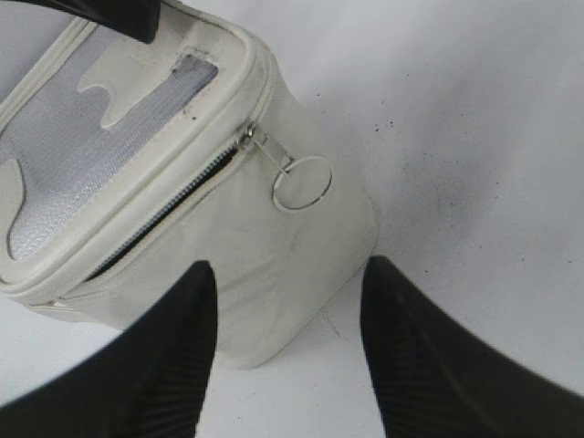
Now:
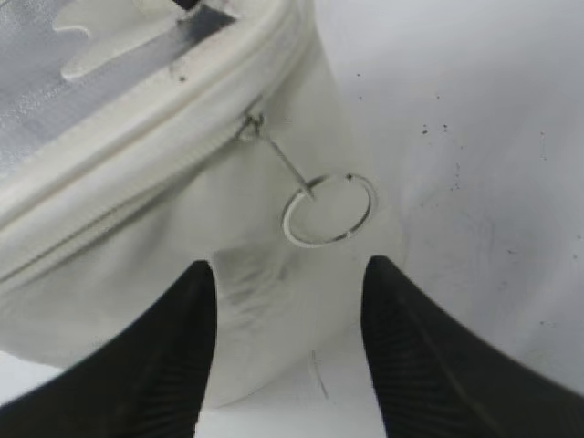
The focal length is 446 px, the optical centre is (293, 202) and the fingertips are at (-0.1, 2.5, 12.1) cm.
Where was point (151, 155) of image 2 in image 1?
[184, 167]
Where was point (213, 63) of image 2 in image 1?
[211, 104]
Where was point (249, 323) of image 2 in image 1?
[275, 285]
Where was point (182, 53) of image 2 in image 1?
[188, 100]
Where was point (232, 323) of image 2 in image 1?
[262, 286]
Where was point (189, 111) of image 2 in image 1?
[202, 136]
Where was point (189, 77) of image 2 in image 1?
[198, 116]
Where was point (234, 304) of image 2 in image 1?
[262, 272]
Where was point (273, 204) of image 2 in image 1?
[266, 188]
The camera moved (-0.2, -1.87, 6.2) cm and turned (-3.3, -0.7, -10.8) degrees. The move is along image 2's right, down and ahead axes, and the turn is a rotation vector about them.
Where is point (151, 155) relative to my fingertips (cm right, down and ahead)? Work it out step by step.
Same point in image 1: (184, 167)
Lens distortion: small
Corrected for the turn = (184, 167) rotated by (3.3, 0.7, 10.8) degrees = (200, 122)
Shift in x = 200 - 151 = 49 px
Pixels from centre = 200 - 293 = -93 px
Depth = (focal length · move right - pixels from centre · move ahead) / shift = (446 · (-0.2) - (-93) · 6.2) / 49 = (-89.2 - (-576.6)) / 49 = 487.4 / 49 = 9.9 cm
Right of the camera = (x - centre x) · depth / focal length = (151 - 293) · 9.9 / 446 = -3.2 cm
Down from the camera = (y - centre y) · depth / focal length = (155 - 202) · 9.9 / 446 = -1.0 cm
From the fingertips = (right, down, depth) - fingertips = (-3.2, -1.0, 9.9) - (-0.1, 2.5, 12.1) = (-3.1, -3.5, -2.2) cm
Between the fingers? no
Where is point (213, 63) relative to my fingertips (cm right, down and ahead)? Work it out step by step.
Same point in image 1: (211, 104)
Lens distortion: small
Corrected for the turn = (211, 104) rotated by (3.3, 0.7, 10.8) degrees = (238, 64)
Shift in x = 238 - 213 = 25 px
Pixels from centre = 238 - 293 = -55 px
Depth = (focal length · move right - pixels from centre · move ahead) / shift = (446 · (-0.2) - (-55) · 6.2) / 25 = (-89.2 - (-341)) / 25 = 251.8 / 25 = 10.1 cm
Right of the camera = (x - centre x) · depth / focal length = (213 - 293) · 10.1 / 446 = -1.8 cm
Down from the camera = (y - centre y) · depth / focal length = (63 - 202) · 10.1 / 446 = -3.1 cm
From the fingertips = (right, down, depth) - fingertips = (-1.8, -3.1, 10.1) - (-0.1, 2.5, 12.1) = (-1.7, -5.6, -2.0) cm
Between the fingers? no
